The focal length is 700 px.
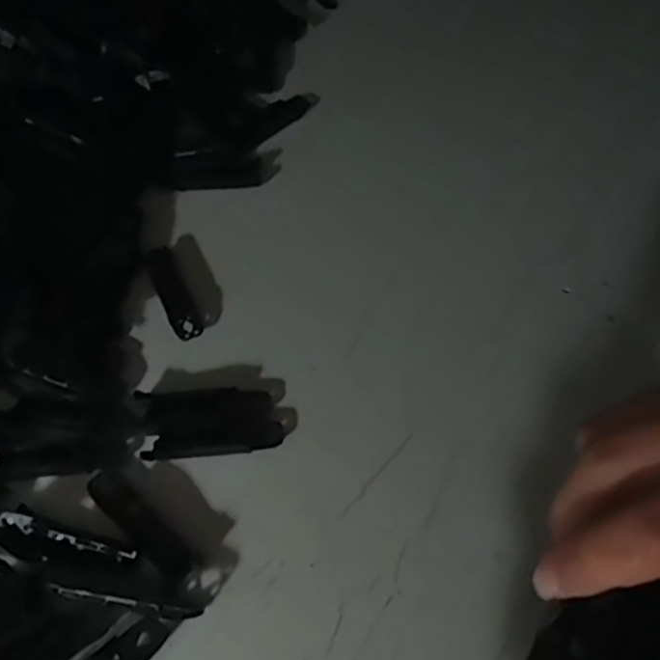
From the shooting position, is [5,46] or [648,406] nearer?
[648,406]

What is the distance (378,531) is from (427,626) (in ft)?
0.144

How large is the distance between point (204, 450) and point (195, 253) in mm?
126

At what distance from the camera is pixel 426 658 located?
28.1 centimetres

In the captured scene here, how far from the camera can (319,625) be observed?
0.945 feet

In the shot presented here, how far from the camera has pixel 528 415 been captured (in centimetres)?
34.5

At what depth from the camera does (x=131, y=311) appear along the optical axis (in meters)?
0.376

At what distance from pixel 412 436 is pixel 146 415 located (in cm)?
12.9

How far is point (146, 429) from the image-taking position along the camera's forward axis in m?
0.332

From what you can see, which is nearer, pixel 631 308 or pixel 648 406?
pixel 648 406

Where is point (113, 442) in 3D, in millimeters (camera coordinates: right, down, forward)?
(-103, 53, 331)

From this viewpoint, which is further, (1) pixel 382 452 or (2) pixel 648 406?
(1) pixel 382 452

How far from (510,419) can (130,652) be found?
0.201 metres

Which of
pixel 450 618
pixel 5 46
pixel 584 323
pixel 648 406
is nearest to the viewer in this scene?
pixel 648 406

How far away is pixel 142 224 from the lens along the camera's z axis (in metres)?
0.404

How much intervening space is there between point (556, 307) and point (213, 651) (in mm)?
246

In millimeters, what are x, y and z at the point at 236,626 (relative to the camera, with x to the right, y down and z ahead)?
(-38, 122, 287)

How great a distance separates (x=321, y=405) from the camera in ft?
1.140

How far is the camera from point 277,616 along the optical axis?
0.950 feet

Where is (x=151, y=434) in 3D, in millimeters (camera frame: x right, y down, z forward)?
(-85, 50, 331)

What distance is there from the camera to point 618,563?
17.5 cm

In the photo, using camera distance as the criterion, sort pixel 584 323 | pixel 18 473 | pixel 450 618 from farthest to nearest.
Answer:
1. pixel 584 323
2. pixel 18 473
3. pixel 450 618

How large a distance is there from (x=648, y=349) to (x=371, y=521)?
0.571 ft
